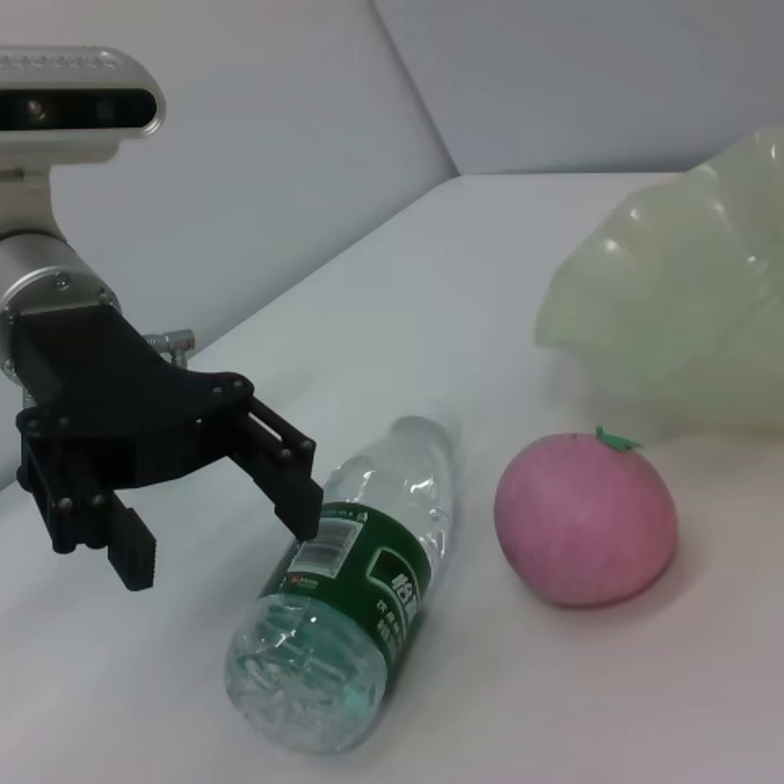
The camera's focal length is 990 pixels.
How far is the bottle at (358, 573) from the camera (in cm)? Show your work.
True span ≈ 5.3 cm
Edges: (295, 542), (418, 603)
Apparent span = √((418 - 295)² + (603 - 542)²) = 137 px
Distance = focal length · true span / apparent span = 990 · 5.3 / 137 = 38.3 cm
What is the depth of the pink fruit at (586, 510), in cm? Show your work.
True span ≈ 6.2 cm
Edges: (586, 435), (586, 605)
Apparent span = 605 - 435 = 170 px
Distance = focal length · true span / apparent span = 990 · 6.2 / 170 = 36.1 cm
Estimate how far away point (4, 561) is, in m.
0.703
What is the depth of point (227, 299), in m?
0.893
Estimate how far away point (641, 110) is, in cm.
66.7
